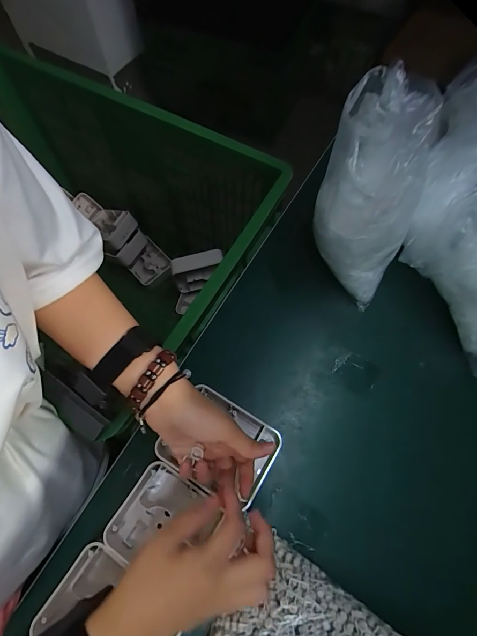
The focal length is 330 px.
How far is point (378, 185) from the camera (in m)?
0.356
